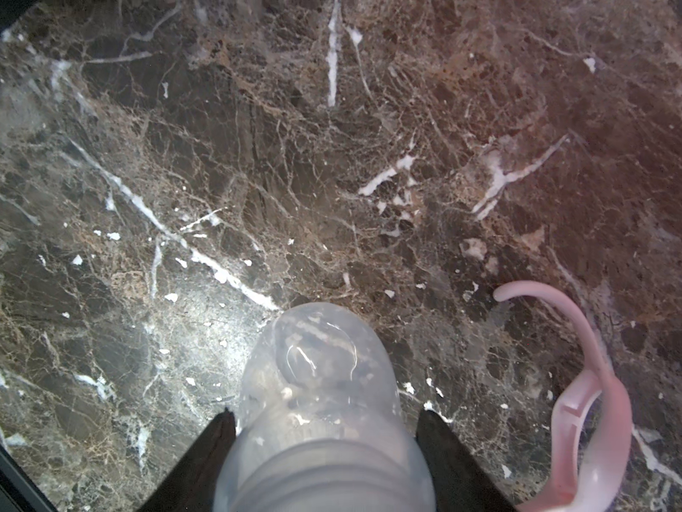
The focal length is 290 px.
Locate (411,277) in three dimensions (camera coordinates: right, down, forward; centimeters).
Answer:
(4.4, 1.3, 18.7)

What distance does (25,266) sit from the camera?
180 millimetres

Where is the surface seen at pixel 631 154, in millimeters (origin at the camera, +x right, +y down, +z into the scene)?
(174, -57, 187)

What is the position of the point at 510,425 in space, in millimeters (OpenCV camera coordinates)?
(108, 102, 190)

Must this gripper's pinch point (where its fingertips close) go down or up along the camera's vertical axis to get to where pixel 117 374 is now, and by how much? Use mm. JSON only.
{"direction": "down", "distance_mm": 23}

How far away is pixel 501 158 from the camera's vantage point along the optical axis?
186 millimetres

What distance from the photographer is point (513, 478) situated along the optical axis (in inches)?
7.54

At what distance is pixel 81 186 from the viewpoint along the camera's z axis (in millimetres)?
180

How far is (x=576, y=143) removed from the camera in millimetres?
186

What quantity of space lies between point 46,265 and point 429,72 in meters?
0.28

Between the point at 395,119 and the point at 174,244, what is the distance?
161mm

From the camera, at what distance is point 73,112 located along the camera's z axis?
0.18m

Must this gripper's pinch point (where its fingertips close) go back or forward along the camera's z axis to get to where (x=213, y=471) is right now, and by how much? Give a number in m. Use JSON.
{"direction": "back", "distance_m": 0.021}

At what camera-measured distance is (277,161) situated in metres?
0.18

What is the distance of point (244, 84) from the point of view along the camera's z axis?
7.13 inches

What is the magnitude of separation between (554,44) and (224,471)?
258 millimetres

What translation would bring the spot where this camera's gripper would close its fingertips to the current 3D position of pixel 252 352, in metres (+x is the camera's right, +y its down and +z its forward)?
(-0.053, 0.007, 0.090)

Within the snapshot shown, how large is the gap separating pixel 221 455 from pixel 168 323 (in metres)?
0.14

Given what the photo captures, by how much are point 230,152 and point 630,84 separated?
0.803ft

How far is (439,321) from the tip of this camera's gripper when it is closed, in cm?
11.7

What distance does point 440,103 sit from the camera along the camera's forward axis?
18.4cm

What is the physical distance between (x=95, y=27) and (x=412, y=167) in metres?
0.22
